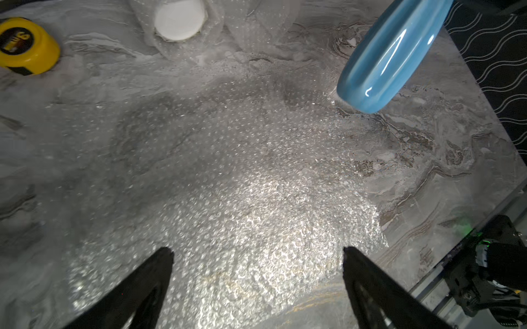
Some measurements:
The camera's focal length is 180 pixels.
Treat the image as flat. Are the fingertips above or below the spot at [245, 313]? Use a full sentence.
The fingertips appear above the spot at [245, 313] in the image.
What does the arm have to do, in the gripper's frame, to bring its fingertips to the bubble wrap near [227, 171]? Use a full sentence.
The gripper should go 1.8 inches to the left, 1.8 inches down and 6.2 inches forward.
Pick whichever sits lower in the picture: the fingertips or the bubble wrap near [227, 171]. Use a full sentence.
The fingertips are lower in the picture.
